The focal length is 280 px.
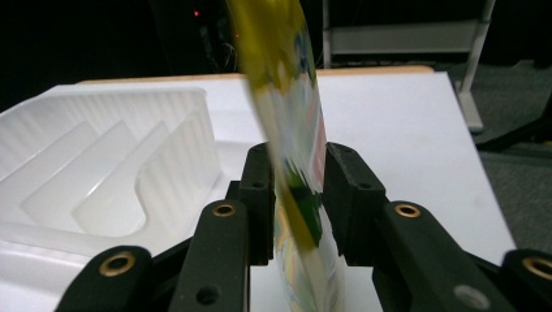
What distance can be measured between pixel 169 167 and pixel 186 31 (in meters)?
1.539

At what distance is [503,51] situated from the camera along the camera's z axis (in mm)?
1620

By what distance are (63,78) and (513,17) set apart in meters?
2.270

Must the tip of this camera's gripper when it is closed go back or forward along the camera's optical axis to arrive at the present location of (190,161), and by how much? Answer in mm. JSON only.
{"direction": "forward", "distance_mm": 122}

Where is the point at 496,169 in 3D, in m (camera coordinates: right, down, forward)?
(0.868, 0.055, 1.102)

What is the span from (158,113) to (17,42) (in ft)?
4.139

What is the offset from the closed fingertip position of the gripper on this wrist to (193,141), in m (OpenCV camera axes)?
(-0.077, -0.019, 0.123)

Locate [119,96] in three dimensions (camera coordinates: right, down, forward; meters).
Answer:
(-0.163, -0.062, 0.293)

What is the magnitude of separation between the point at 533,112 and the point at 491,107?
162 mm

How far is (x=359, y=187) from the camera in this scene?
74mm

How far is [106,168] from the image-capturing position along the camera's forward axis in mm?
283

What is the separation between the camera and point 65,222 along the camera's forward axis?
0.244m

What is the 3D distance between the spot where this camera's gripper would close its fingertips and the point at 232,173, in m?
0.198

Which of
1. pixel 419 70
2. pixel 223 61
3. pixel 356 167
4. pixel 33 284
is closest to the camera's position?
pixel 356 167

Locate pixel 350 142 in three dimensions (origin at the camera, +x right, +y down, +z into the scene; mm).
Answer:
(83, -15, 312)

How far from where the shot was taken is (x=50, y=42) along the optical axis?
3.908 ft

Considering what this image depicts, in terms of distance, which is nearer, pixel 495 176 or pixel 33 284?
pixel 33 284

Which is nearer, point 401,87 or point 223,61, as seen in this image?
point 401,87

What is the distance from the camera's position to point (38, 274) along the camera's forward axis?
238 mm

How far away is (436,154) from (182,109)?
25.4 cm

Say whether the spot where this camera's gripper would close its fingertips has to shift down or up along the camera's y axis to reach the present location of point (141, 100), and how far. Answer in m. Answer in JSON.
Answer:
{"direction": "up", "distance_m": 0.063}

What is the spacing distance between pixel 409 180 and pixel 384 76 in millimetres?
223

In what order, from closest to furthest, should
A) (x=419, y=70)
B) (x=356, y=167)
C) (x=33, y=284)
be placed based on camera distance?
1. (x=356, y=167)
2. (x=33, y=284)
3. (x=419, y=70)

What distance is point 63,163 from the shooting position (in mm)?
292

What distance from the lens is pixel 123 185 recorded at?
0.239m

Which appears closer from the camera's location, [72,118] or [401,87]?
[72,118]

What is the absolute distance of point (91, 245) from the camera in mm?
214
